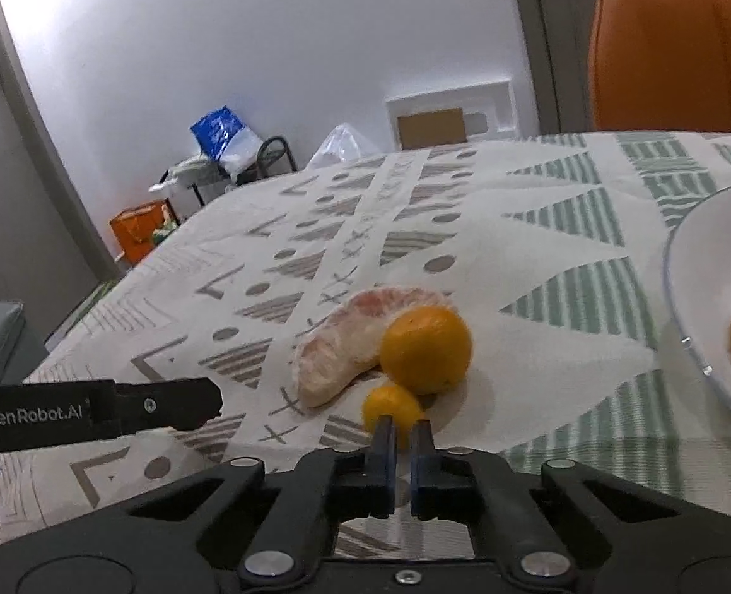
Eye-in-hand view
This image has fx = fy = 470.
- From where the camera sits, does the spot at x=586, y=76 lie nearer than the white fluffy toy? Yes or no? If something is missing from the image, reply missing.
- missing
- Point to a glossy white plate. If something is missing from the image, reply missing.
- x=711, y=227
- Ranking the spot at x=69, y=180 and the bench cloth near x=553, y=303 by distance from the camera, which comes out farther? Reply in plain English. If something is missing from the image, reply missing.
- The spot at x=69, y=180 lies farther out.
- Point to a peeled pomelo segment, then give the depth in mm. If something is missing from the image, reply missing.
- x=342, y=341, 225 mm
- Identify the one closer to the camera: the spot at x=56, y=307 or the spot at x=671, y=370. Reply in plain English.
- The spot at x=671, y=370 is closer to the camera.
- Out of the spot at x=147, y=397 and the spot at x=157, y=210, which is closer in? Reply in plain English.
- The spot at x=147, y=397 is closest.
